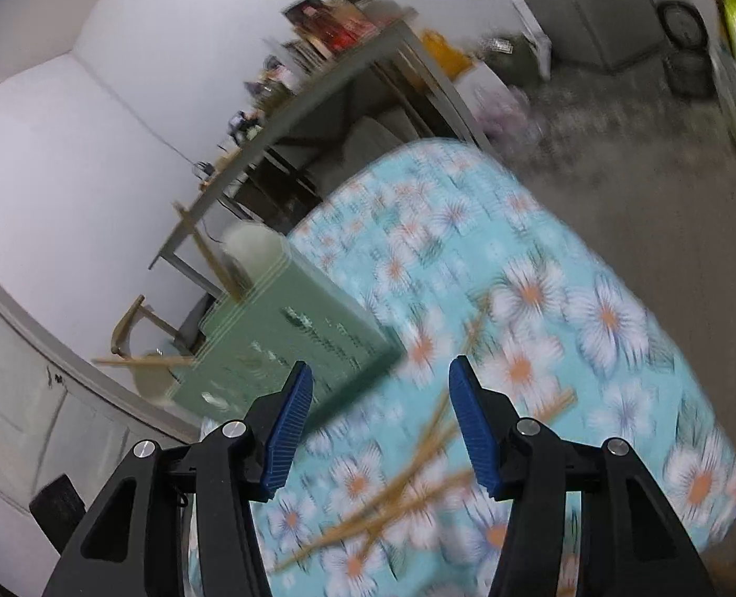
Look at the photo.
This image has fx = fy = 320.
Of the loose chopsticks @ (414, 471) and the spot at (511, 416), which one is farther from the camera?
the loose chopsticks @ (414, 471)
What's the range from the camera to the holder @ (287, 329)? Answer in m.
approximately 0.245m
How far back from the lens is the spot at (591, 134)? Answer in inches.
approximately 36.2in
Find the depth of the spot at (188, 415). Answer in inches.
approximately 54.0in
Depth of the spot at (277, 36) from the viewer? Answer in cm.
approximately 144.7cm
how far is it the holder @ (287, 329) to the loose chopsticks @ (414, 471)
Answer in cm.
approximately 14.4cm
